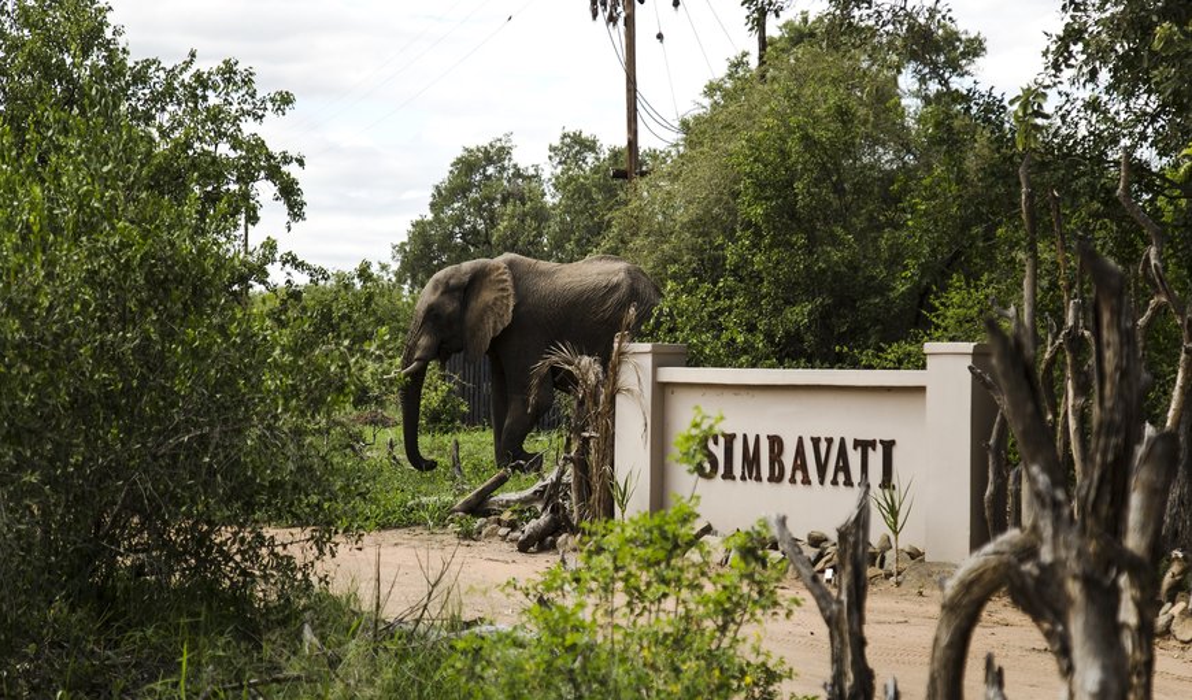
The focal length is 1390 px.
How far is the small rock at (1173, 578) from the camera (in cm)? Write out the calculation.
Edges: (1181, 549), (1164, 602)
True size ~ 33.2 cm
Size in the image = sqrt((1181 - 1164)**2 + (602 - 549)**2) = 56 px
Depth = focal length * true size / size in the image = 1390 * 33.2 / 56 = 824.1 cm
